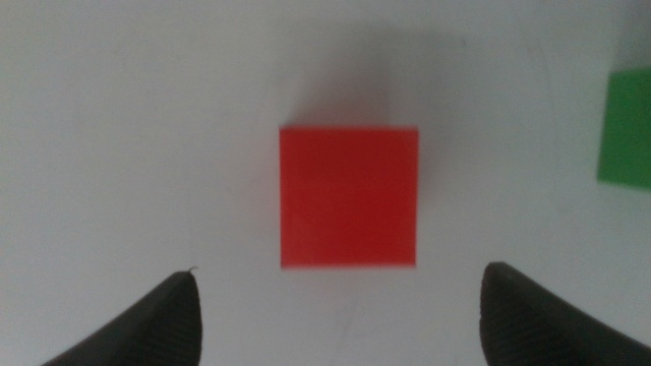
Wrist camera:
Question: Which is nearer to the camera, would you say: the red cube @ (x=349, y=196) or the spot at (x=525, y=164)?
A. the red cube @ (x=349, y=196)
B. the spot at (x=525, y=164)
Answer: A

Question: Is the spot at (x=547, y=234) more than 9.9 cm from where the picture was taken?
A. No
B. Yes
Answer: B

